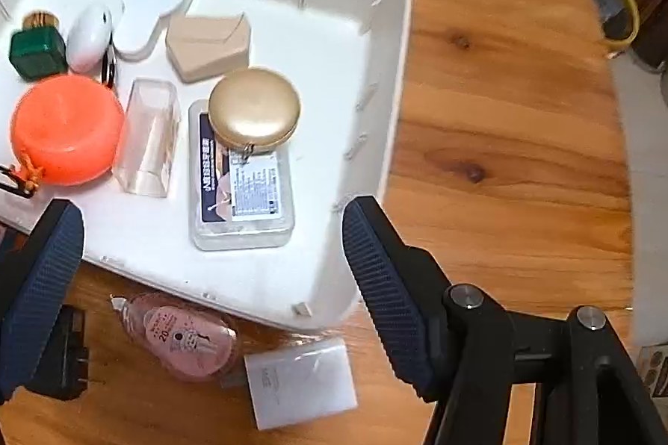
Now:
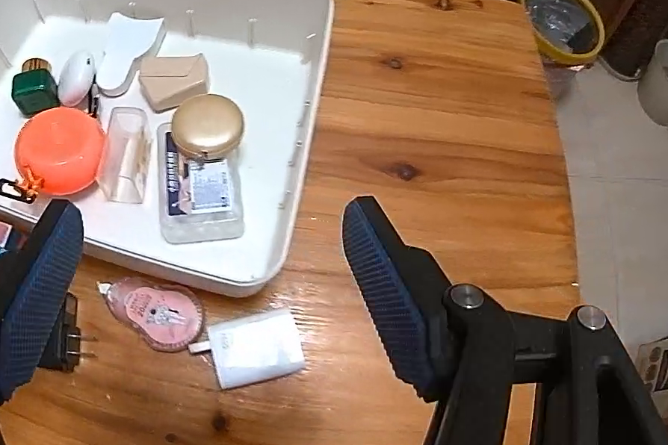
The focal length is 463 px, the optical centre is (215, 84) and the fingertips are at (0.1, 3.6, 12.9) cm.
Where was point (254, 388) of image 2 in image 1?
[294, 427]
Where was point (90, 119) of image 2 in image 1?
[105, 90]
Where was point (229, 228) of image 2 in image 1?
[275, 238]
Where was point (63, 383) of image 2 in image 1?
[68, 410]
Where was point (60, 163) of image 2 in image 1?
[67, 146]
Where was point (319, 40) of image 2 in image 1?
[393, 9]
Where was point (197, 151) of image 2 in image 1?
[241, 142]
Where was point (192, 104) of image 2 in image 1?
[234, 80]
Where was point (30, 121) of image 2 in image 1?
[31, 90]
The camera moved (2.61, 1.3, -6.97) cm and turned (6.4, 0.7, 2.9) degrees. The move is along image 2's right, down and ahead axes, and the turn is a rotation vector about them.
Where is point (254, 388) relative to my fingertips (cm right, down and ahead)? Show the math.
In image 1: (294, 427)
Lens distortion: too large to triangulate
Estimated depth ~ 25.9 cm
Right of the camera ~ 2.6 cm
Down from the camera ~ 20.3 cm
From the fingertips = (right, down, depth) - fingertips = (2.6, 20.3, 25.9) - (0.1, 3.6, 12.9) = (2.5, 16.7, 13.0) cm
Is that point where the fingertips would close? no
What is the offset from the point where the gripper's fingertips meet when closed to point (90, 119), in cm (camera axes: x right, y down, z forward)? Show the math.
In image 1: (105, 90)
Lens distortion: small
With the camera's turn undone = (105, 90) rotated by (-6.4, -0.7, -2.9) degrees = (100, 148)
Parallax in y = 148 - 119 = 29 px
Pixels from centre = 148 - 84 = 64 px
Depth = (focal length * move down - pixels from centre * move ahead) / parallax = (463 * 1.3 - 64 * (-6.97)) / 29 = (601.9 - (-446.08)) / 29 = 1047.98 / 29 = 36.1 cm
Right of the camera ~ -10.0 cm
Down from the camera ~ 2.8 cm
From the fingertips = (right, down, depth) - fingertips = (-10.0, 2.8, 36.1) - (0.1, 3.6, 12.9) = (-10.1, -0.8, 23.2) cm
Is that point where the fingertips would close? no
